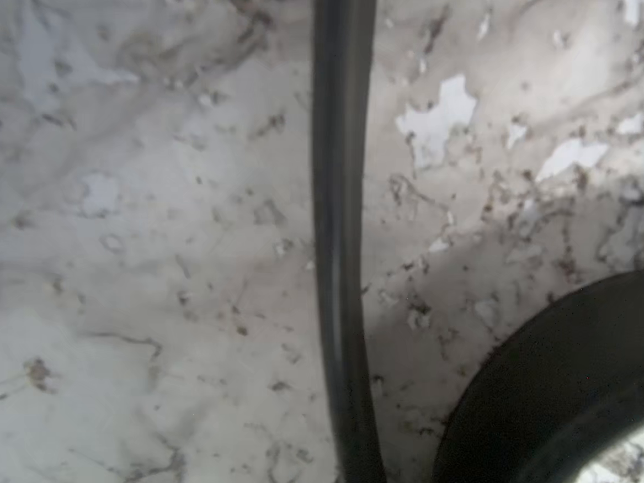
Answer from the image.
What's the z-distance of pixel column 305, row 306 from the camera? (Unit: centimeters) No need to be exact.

8 cm

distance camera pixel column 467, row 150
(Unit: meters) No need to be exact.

0.07 m

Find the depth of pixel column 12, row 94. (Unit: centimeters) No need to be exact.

8 cm

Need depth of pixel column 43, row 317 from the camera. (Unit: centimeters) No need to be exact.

9 cm

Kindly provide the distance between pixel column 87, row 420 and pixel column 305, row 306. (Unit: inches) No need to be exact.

2 in

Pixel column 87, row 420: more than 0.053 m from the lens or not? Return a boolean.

true

